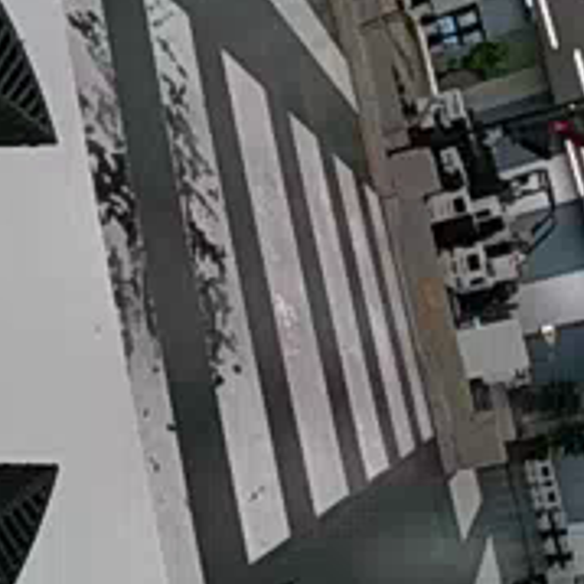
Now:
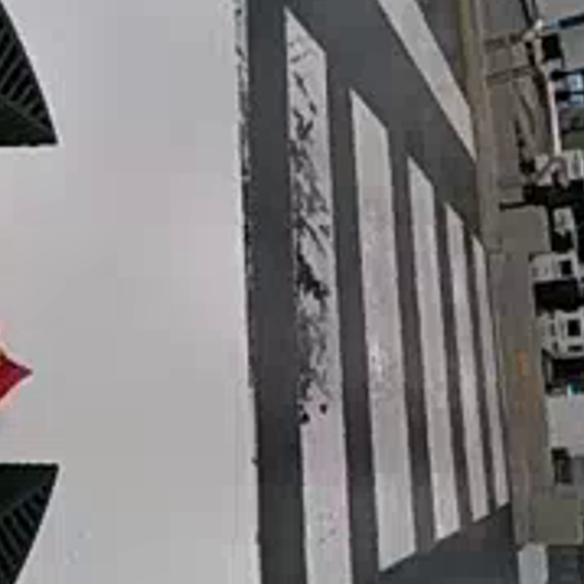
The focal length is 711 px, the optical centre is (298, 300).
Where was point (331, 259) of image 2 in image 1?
[223, 221]
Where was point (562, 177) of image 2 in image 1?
[444, 118]
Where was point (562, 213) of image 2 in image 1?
[449, 152]
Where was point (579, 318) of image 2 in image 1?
[477, 252]
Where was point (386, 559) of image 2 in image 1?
[320, 506]
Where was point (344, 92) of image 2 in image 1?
[214, 54]
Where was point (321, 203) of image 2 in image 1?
[205, 167]
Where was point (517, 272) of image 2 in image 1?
[413, 215]
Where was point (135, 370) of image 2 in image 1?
out of view
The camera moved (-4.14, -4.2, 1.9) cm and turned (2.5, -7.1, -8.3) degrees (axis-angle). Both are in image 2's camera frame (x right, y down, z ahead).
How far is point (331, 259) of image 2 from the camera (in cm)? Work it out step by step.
In image 1: (223, 221)
Lens distortion: small
Without the rotation = (223, 221) rotated by (-2.5, 7.1, 8.3) degrees = (321, 249)
Disparity in x = 321 - 331 = -10 px
Pixels from centre = 321 - 298 = 23 px
Depth = (focal length × move right - pixels from centre × move ahead) / disparity = (711 × (-4.14) - 23 × 1.9) / (-10) = (-2943.54 - 43.7) / (-10) = -2987.24 / (-10) = 298.7 cm
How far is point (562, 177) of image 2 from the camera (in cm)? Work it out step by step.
In image 1: (444, 118)
Lens distortion: small
Without the rotation = (444, 118) rotated by (-2.5, 7.1, 8.3) degrees = (560, 175)
Disparity in x = 560 - 562 = -2 px, too small to triangulate
Depth by eye ≈ 892.0 cm
